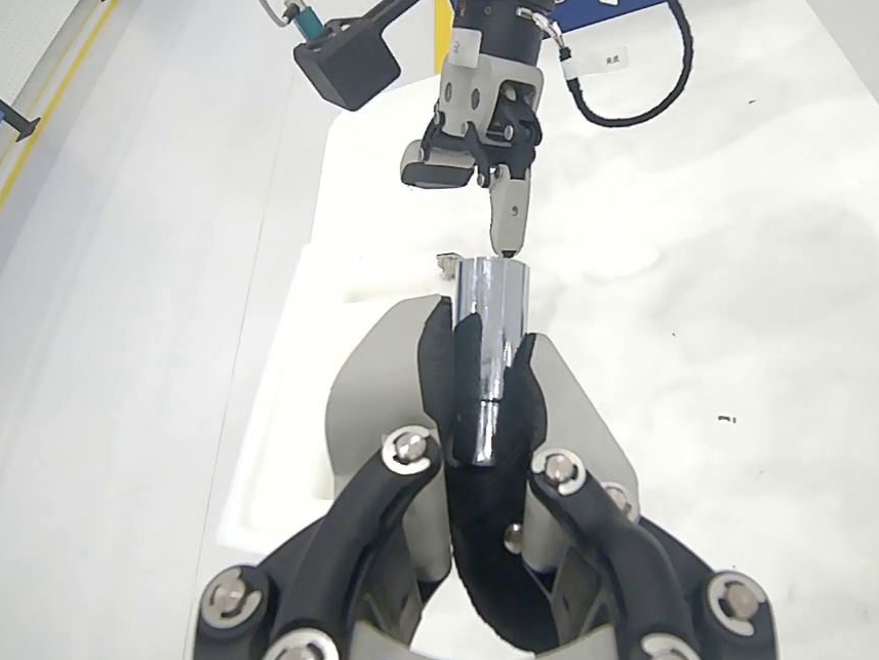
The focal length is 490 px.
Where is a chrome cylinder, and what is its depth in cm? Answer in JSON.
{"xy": [476, 273], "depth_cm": 12.7}
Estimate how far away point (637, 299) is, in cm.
41.9
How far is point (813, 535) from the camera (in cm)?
30.5
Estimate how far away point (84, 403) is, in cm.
148.8
